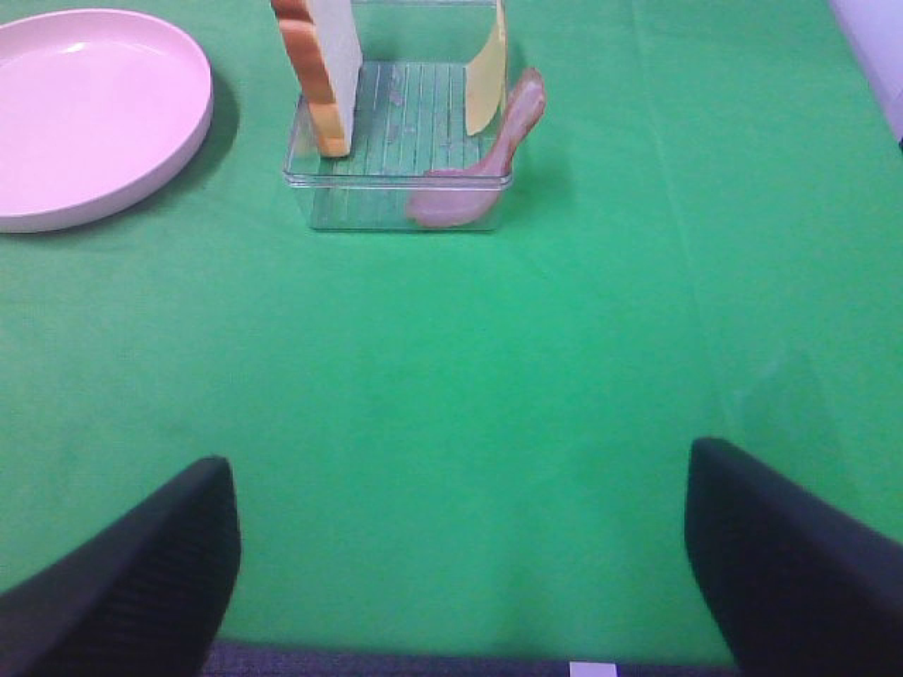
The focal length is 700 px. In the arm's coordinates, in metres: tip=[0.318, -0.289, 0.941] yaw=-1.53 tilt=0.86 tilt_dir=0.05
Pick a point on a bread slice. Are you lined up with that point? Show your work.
Bread slice: pixel (318, 28)
Going straight down, the gripper lands at: (443, 619)
Offset right in the picture ≈ -0.071 m
Offset up in the picture ≈ 0.303 m
Picture right, in the arm's axes = (cos(yaw), sin(yaw)) = (cos(-1.53), sin(-1.53)) = (0.041, -0.999)
Picture up, in the arm's axes = (-sin(yaw), cos(yaw)) = (0.999, 0.041)
Move = offset right × picture right + offset up × picture up = -0.071 × (0.041, -0.999) + 0.303 × (0.999, 0.041) = (0.300, 0.083) m
Target = tip + move = (0.318, -0.289) + (0.300, 0.083) = (0.618, -0.206) m
Length of the move = √(0.300² + 0.083²) = 0.311 m
Lined up (within 0.02 m)? 0.311 ≥ 0.02, so no
